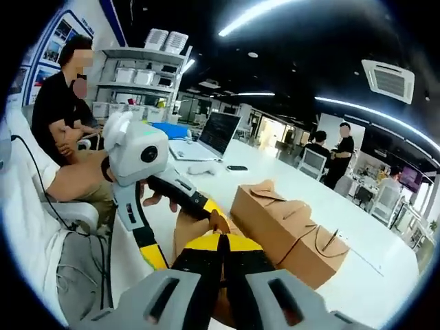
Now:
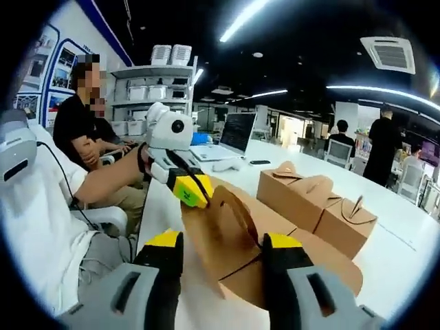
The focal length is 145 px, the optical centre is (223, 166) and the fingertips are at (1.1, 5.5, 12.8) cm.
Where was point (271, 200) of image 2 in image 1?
[245, 218]
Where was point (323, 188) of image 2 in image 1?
[300, 216]
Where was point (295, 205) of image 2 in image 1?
[270, 229]
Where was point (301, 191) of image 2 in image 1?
[278, 216]
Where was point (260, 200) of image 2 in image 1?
[234, 217]
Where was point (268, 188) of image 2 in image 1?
[244, 206]
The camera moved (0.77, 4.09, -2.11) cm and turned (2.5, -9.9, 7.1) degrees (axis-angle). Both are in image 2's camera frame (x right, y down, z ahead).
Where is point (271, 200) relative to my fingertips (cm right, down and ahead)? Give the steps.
In image 1: (245, 218)
Lens distortion: small
Corrected for the turn = (245, 218) rotated by (-2.5, 9.9, -7.1) degrees = (279, 223)
Shift in y = 223 - 200 = 23 px
Pixels from centre = 223 - 166 = 57 px
Depth = (focal length * move down - pixels from centre * move ahead) / shift = (145 * 4.09 - 57 * (-2.11)) / 23 = (593.05 - (-120.27)) / 23 = 713.32 / 23 = 31.0 cm
Right of the camera ~ 10.9 cm
Down from the camera ~ 7.8 cm
Offset = (right, down, depth) - fingertips = (10.9, 7.8, 31.0) - (1.1, 5.5, 12.8) = (9.8, 2.3, 18.2) cm
Between the fingers? no
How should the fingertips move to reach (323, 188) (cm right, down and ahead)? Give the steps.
In image 1: (300, 216)
Lens distortion: too large to triangulate
Estimated depth ~ 21.7 cm
Right of the camera ~ 18.3 cm
Down from the camera ~ 4.2 cm
Offset = (right, down, depth) - fingertips = (18.3, 4.2, 21.7) - (1.1, 5.5, 12.8) = (17.2, -1.3, 8.9) cm
Between the fingers? no
